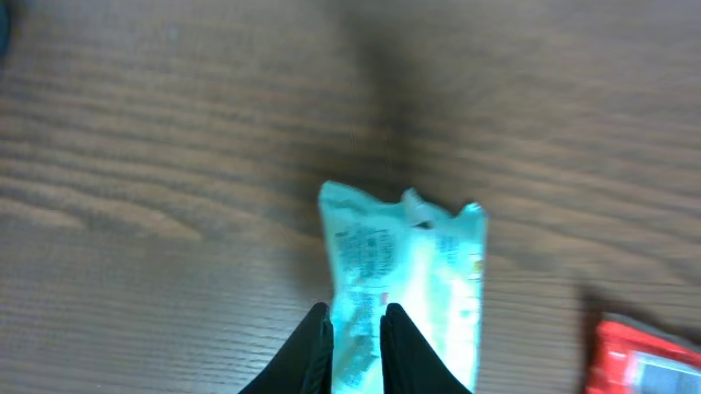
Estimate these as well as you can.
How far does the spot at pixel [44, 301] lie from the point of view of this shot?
175 millimeters
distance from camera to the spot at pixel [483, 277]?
181 millimeters
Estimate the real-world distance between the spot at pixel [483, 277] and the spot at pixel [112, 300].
187 millimeters
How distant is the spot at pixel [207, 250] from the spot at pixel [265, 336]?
52 millimeters
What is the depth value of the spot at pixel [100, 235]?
180 millimeters
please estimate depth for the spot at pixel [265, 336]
175 millimeters
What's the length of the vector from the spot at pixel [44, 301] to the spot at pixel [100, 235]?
41 millimeters
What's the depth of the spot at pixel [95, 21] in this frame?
198 millimeters
